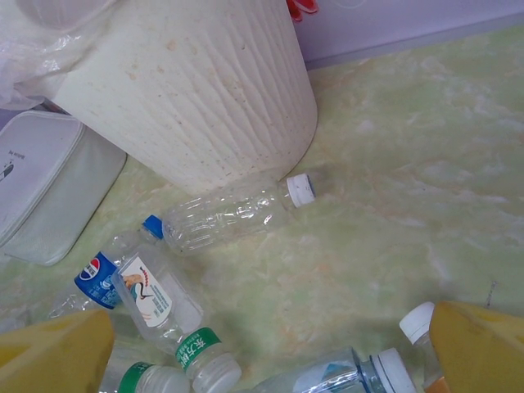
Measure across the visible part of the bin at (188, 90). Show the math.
True span ≈ 25.9 cm
Edge pixels: (54, 96), (313, 96)
Span in the image = 313 - 54 = 259 px
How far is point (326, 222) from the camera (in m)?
0.33
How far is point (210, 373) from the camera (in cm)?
26.0
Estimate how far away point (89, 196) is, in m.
0.48
